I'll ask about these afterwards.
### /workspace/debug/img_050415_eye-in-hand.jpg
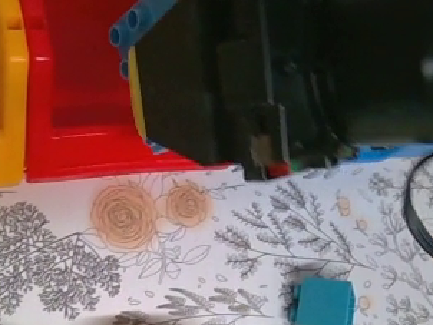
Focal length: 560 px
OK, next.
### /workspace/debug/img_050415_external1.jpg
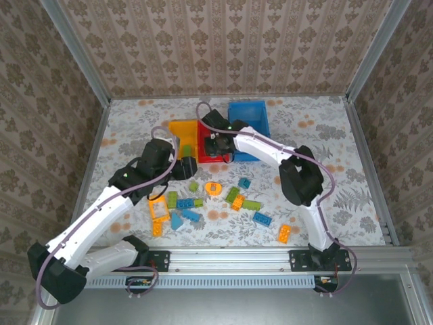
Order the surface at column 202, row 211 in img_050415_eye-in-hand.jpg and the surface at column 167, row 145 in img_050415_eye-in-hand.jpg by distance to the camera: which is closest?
the surface at column 167, row 145 in img_050415_eye-in-hand.jpg
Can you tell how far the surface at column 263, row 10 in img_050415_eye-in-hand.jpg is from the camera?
15.9 cm
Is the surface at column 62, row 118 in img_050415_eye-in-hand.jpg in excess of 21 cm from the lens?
yes
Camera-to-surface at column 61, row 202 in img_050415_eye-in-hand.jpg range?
30.3 cm
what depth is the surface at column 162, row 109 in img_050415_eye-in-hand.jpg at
20.7 cm
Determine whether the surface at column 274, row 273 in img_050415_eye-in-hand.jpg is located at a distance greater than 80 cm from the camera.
no
